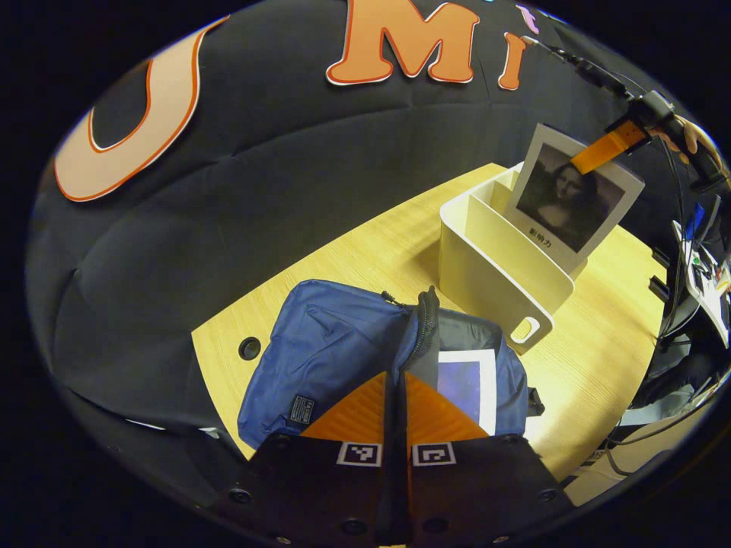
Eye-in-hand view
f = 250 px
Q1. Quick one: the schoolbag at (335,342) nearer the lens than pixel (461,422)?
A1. No

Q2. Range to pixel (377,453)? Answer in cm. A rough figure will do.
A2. 6cm

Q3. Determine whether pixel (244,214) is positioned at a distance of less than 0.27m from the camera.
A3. No

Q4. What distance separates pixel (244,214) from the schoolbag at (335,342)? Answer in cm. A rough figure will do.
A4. 28cm

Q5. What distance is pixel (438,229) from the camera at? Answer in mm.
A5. 559mm

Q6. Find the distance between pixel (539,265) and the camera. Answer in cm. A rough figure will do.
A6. 30cm

